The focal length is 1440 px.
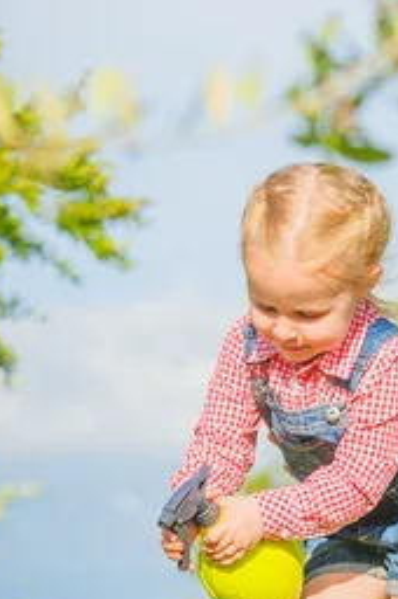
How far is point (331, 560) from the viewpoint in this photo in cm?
438

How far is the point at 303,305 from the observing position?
12.8 feet

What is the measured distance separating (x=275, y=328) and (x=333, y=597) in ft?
2.98

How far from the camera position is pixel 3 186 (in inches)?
343

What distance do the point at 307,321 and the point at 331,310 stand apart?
7cm

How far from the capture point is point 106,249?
9.27 m

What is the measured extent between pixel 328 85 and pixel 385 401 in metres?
1.23

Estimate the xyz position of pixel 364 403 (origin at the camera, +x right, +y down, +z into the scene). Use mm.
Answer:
(461, 291, 4013)

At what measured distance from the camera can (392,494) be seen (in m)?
4.25

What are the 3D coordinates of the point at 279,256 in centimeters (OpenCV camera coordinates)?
(22, -12, 388)

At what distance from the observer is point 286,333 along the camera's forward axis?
3951 millimetres

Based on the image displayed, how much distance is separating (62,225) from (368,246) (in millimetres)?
5478

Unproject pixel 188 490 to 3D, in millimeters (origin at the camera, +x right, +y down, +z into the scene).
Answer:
(-28, 519, 3944)

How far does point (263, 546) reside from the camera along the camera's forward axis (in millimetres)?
4075

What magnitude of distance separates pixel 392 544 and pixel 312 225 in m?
1.02

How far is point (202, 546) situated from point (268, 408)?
1.55ft

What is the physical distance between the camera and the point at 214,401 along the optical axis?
14.3 ft

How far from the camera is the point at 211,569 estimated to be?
4101 mm
